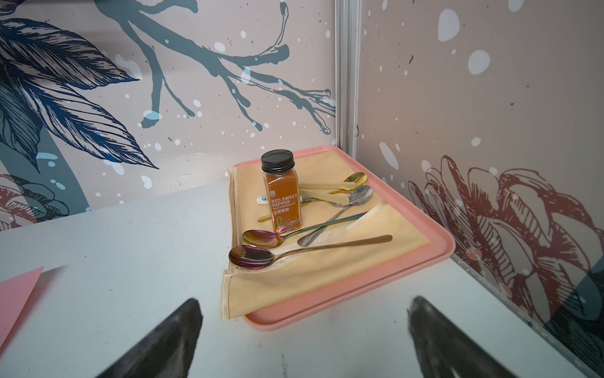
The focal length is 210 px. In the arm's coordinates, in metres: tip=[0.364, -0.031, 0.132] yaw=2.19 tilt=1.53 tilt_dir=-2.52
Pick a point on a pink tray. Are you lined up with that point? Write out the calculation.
Pink tray: at (434, 252)
Spot straight below the gripper: below the image
Offset right in the image ≈ 0.151 m
Offset up in the image ≈ 0.132 m
Image right, in the arm's axes = (cos(yaw), sin(yaw)) = (cos(2.19), sin(2.19)) = (-0.580, 0.814)
Image up, in the arm's axes = (-sin(yaw), cos(yaw)) = (-0.814, -0.580)
Move = offset right · image right + offset up · image up = 0.151 · (-0.580, 0.814) + 0.132 · (-0.814, -0.580) = (-0.195, 0.046) m
Goal = tip + move = (0.364, -0.031) + (-0.195, 0.046) = (0.169, 0.015) m
Distance to move = √((-0.195)² + 0.046²) = 0.200 m
Lined up (within 0.02 m)? 0.200 ≥ 0.02, so no
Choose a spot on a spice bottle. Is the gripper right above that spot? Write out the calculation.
Spice bottle: at (282, 193)
Spot straight below the gripper: below the image
Offset right in the image ≈ -0.033 m
Offset up in the image ≈ 0.183 m
Image right, in the arm's axes = (cos(yaw), sin(yaw)) = (cos(2.19), sin(2.19)) = (-0.580, 0.814)
Image up, in the arm's axes = (-sin(yaw), cos(yaw)) = (-0.814, -0.580)
Move = offset right · image right + offset up · image up = -0.033 · (-0.580, 0.814) + 0.183 · (-0.814, -0.580) = (-0.130, -0.133) m
Goal = tip + move = (0.364, -0.031) + (-0.130, -0.133) = (0.234, -0.164) m
Distance to move = √((-0.130)² + (-0.133)²) = 0.186 m
Lined up (within 0.02 m)? 0.186 ≥ 0.02, so no
